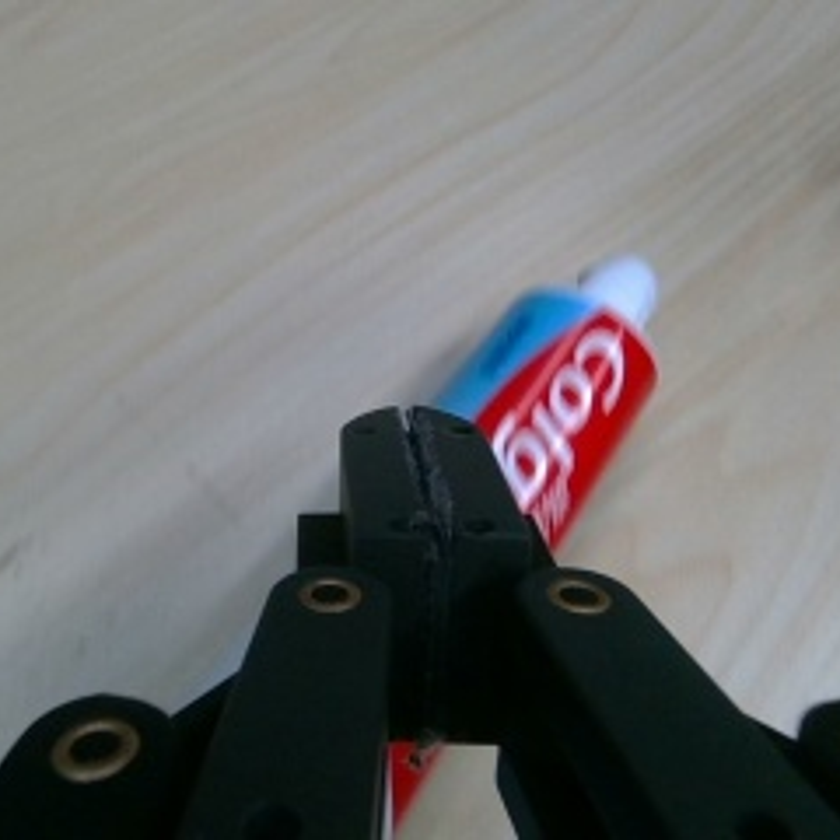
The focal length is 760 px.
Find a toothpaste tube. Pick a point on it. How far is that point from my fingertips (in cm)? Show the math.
Where the fingertips would meet: pixel (404, 470), depth ≈ 11.4 cm
Toothpaste tube: pixel (554, 383), depth ≈ 15.7 cm
Ahead = object depth - fingertip depth = 15.7 - 11.4 = 4.3 cm
Right of the fingertips ≈ 3.5 cm
Down from the fingertips ≈ -1.5 cm
Total distance = √(ahead² + right² + down²) = √(4.3² + 3.5² + (-1.5)²) = 5.7 cm
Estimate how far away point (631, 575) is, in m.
0.172
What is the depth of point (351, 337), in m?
0.197
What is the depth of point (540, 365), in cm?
15.8
